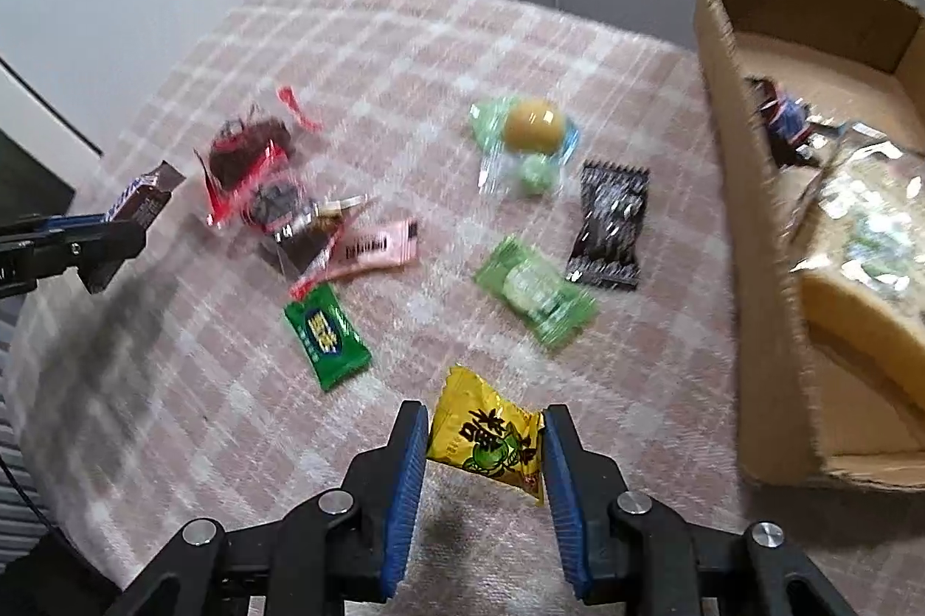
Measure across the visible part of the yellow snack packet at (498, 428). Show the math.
True size ≈ 2.2 cm
Edges: (480, 474), (510, 401)
Size in the image = √((510 - 480)² + (474 - 401)²) = 79 px
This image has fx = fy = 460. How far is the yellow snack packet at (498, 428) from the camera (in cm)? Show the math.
Depth = focal length × true size / size in the image = 460 × 2.2 / 79 = 12.8 cm
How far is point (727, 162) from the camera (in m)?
0.167
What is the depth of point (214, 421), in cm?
17.6
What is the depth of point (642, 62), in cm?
21.0
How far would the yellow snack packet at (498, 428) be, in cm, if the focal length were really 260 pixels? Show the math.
Depth = focal length × true size / size in the image = 260 × 2.2 / 79 = 7.2 cm
